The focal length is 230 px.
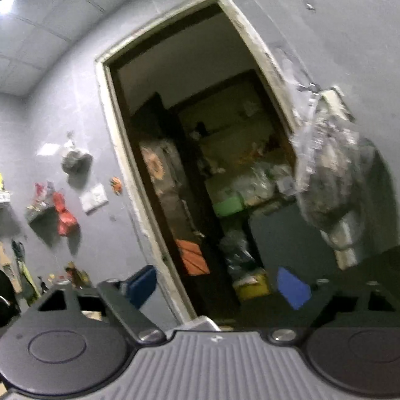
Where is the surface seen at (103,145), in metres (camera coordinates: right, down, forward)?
(-0.462, -0.262, 1.003)

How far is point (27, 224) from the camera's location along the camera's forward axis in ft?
3.609

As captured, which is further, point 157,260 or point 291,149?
point 291,149

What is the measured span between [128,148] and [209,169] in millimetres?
1139

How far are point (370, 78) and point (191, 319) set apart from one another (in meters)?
1.064

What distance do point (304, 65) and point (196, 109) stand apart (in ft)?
5.189

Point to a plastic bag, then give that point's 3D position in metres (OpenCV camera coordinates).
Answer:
(328,178), at (0.288, -0.051, 0.455)

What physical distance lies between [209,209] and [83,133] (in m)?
1.168

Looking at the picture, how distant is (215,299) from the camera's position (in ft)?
5.028

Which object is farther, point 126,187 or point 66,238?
point 66,238

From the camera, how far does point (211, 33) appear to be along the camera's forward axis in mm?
1321

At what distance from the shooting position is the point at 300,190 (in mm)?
499

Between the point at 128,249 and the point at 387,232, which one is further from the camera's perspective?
the point at 128,249

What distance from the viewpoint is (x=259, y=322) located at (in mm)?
429

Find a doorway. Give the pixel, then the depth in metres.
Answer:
(214, 185), 2.084 metres

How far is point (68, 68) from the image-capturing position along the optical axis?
3.554 feet

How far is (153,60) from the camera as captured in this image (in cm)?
143.5

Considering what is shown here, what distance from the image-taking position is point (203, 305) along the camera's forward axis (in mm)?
1043

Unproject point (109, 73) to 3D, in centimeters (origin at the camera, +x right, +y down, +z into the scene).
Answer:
(-50.9, -70.3, 105.2)
